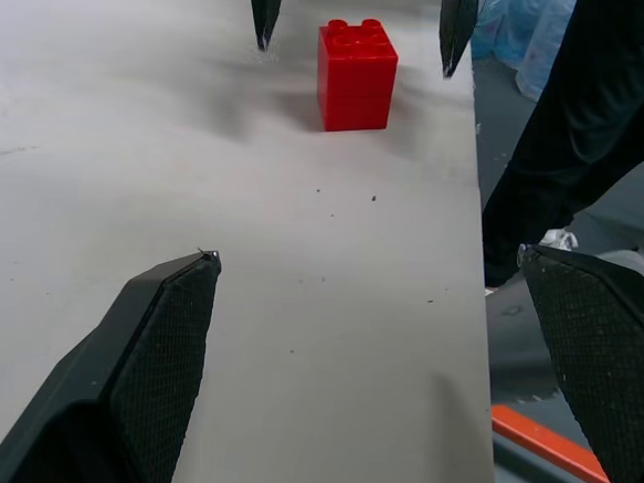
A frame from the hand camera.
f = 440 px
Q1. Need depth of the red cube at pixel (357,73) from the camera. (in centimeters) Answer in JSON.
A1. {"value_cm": 19.2}

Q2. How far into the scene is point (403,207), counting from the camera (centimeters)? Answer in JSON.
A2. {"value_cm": 19.4}

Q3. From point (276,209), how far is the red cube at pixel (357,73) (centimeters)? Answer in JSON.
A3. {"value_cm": 7.0}

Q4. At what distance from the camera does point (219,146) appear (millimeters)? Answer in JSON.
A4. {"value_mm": 211}

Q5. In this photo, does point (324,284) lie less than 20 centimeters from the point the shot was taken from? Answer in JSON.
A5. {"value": true}

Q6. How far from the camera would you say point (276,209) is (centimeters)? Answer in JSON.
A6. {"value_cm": 19.1}

